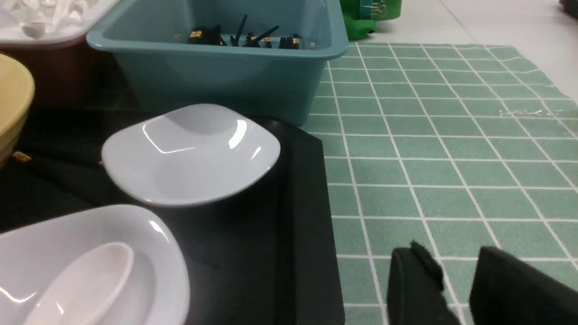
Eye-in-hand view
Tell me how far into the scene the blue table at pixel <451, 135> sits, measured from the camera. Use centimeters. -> 40.4
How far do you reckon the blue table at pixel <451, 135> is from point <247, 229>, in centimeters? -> 23.1
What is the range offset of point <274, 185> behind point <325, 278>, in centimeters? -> 10.6
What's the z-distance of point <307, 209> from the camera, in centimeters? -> 27.1
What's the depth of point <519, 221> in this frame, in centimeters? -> 31.1
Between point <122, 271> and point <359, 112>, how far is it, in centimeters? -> 28.6
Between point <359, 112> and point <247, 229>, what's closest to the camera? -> point <247, 229>
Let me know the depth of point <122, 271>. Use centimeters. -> 24.0
